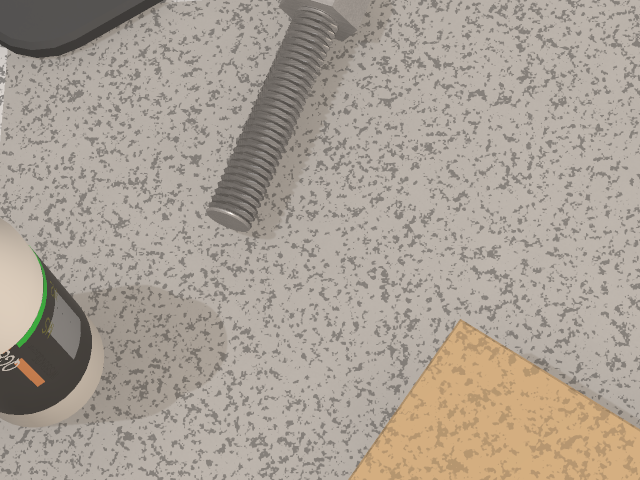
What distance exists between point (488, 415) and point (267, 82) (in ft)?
0.472

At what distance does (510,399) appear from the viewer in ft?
1.751

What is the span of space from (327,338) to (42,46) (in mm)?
145

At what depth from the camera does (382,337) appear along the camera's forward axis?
58.9cm

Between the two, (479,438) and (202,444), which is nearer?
(479,438)

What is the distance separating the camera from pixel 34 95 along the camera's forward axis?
0.640 metres

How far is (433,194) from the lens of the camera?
604 millimetres

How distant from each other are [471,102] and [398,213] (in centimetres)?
4.5

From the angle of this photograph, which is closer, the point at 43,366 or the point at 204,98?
the point at 43,366

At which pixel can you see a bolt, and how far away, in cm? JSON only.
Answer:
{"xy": [280, 105], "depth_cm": 60.3}

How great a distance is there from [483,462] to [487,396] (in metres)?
0.019

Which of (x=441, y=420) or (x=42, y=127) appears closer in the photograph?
(x=441, y=420)

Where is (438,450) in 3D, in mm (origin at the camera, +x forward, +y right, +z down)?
(532, 34, 60)

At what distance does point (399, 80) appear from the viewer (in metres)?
0.621

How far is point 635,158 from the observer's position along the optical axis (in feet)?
1.961

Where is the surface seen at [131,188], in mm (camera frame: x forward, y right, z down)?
(622, -63, -17)

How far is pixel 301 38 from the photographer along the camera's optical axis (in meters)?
0.610

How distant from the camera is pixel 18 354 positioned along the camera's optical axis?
0.539 meters
